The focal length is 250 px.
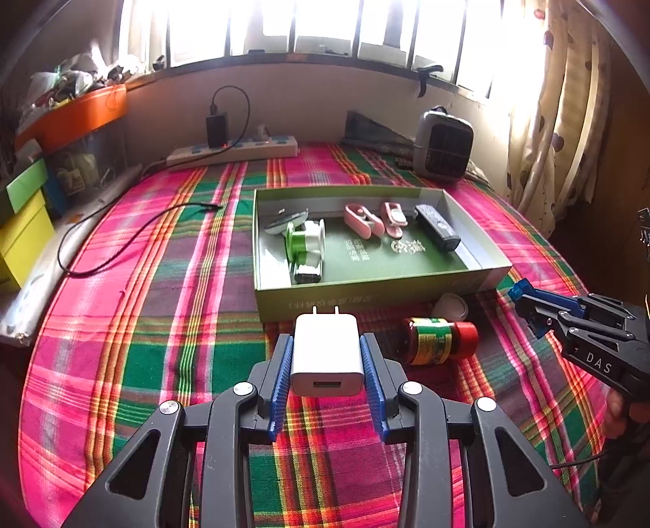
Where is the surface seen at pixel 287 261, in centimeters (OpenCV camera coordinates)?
(-3.3, -1.3, 22.3)

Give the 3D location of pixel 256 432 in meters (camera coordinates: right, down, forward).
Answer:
(-0.020, 0.047, 0.063)

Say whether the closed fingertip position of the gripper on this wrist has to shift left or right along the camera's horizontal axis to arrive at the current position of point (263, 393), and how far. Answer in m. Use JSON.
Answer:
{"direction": "left", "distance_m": 0.020}

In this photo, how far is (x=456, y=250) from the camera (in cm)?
26.3

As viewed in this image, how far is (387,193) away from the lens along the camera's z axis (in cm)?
28.6

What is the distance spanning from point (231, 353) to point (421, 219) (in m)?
0.240

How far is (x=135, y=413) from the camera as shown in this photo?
113 millimetres

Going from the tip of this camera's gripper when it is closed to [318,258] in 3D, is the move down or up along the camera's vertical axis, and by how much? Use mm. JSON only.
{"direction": "up", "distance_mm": 50}

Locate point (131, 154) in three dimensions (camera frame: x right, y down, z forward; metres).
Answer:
(-0.464, -0.291, 0.414)

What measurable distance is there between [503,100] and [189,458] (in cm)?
92.1

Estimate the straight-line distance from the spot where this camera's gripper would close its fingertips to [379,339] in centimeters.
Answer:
6.3

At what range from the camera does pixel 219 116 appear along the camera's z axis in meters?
0.363

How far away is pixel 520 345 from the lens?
6.89 inches

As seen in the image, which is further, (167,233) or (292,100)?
(292,100)

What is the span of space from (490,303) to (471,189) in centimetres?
33.7

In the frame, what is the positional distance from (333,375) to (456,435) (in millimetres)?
55

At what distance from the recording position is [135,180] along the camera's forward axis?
1.235 ft

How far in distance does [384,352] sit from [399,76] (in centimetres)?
59.7

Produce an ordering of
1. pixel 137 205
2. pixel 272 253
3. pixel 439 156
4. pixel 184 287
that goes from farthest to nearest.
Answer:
pixel 439 156, pixel 137 205, pixel 272 253, pixel 184 287

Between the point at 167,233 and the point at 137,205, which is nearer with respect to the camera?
the point at 167,233

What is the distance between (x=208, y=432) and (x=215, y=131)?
0.485 meters

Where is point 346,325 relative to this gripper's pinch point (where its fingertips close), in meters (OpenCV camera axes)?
(0.011, -0.011, -0.011)

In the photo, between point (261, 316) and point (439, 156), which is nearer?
point (261, 316)

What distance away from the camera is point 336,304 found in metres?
0.177

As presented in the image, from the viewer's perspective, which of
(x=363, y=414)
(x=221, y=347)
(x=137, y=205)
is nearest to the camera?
(x=363, y=414)

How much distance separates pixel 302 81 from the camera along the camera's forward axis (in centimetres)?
41.9

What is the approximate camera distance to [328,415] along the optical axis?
0.443ft
